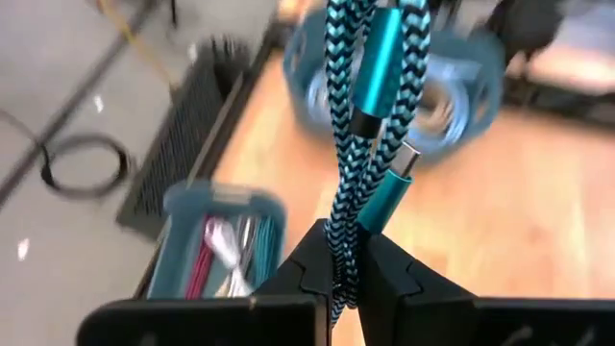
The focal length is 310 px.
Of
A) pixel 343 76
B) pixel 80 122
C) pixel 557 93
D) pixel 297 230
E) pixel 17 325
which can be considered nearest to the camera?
pixel 343 76

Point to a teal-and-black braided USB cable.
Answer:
(360, 125)

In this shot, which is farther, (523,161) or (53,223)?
(53,223)

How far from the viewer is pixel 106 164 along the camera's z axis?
52.75 inches

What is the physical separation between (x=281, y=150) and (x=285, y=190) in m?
0.067

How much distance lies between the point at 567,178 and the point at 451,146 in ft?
0.752

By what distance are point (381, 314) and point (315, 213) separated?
0.369 m

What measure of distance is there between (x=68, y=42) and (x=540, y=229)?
222.2 cm

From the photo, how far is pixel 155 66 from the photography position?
1.621 metres

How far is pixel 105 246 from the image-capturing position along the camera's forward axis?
121.2 cm

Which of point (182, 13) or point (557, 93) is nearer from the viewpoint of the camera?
point (557, 93)

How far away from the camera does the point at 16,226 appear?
1.243 metres

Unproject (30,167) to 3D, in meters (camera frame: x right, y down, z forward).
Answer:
(-1.231, -0.038, 1.353)

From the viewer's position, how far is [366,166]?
80 millimetres

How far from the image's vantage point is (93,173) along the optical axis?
132.1cm

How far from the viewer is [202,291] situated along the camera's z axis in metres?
0.378

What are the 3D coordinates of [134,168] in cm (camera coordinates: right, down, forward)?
(-77.1, -3.3, 135.5)

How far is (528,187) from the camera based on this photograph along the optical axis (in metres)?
0.465
